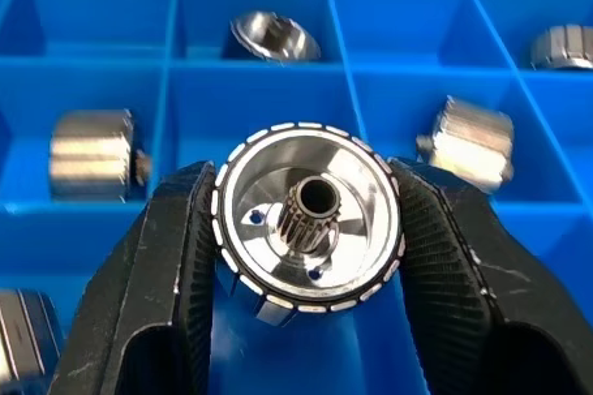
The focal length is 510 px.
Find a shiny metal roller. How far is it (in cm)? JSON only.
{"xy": [571, 46], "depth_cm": 16.4}
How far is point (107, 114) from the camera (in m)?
0.14
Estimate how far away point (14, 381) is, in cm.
9.4
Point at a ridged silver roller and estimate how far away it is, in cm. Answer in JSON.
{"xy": [305, 202], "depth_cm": 8.9}
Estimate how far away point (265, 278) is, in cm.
8.1
